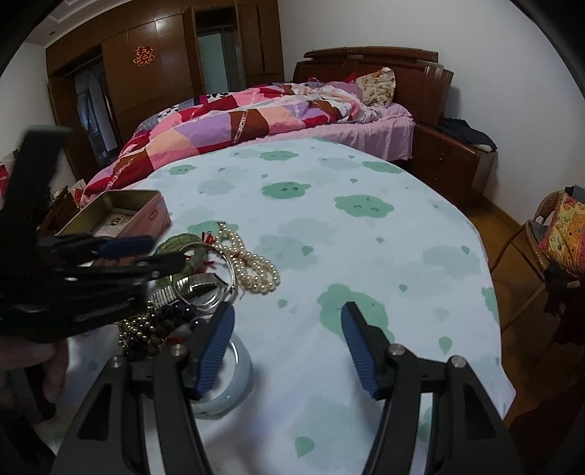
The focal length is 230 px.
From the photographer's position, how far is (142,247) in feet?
0.57

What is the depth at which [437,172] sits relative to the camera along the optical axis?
1169 millimetres

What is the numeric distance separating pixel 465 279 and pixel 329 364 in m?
0.15

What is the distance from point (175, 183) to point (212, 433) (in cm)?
37.4

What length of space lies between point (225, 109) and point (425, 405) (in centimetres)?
134.4

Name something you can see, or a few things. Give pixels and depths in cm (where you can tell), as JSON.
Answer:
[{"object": "patchwork quilt", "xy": [256, 117], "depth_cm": 93.3}, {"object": "cushion", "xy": [559, 233]}, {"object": "pale bangle", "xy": [233, 379]}]

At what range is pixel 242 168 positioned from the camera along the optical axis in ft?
1.19

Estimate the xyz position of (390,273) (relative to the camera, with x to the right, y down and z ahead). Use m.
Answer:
(0.092, 0.021, 0.181)

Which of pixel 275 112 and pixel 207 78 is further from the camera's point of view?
pixel 207 78

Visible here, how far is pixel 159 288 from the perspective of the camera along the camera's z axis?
19.5cm

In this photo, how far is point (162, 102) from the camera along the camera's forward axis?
2.27 metres

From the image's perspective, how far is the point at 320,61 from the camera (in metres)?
1.82

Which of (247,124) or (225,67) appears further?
(225,67)

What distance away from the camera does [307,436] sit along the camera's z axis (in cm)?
9.8

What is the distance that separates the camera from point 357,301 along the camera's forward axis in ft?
0.55

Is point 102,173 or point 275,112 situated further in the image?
point 275,112

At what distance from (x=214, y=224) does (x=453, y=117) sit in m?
1.86

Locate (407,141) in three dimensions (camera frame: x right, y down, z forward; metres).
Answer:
(0.821, -0.729, 1.219)
